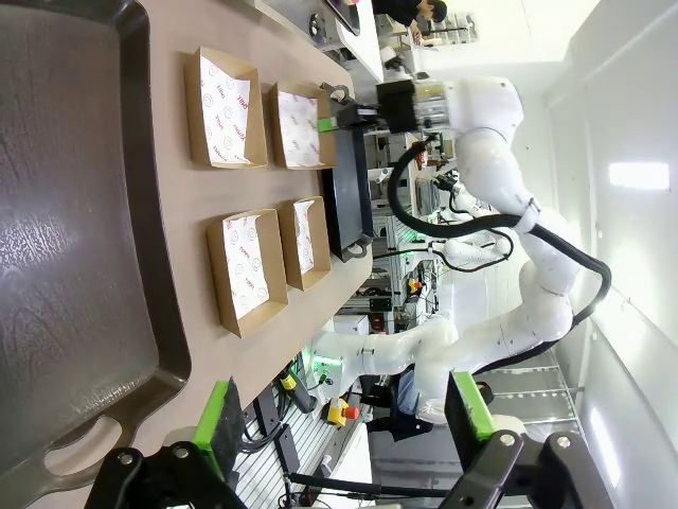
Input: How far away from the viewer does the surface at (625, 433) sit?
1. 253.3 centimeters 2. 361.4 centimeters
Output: 1. 253.3 centimeters
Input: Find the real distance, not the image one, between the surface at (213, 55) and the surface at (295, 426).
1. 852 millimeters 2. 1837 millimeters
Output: 1. 852 millimeters
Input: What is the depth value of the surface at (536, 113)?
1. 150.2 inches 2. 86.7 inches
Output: 1. 150.2 inches
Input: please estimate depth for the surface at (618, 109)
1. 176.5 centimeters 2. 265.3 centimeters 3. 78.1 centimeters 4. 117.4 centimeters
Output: 2. 265.3 centimeters
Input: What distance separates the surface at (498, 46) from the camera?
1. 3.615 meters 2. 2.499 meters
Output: 1. 3.615 meters
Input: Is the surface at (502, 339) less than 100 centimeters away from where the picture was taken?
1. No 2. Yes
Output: 2. Yes
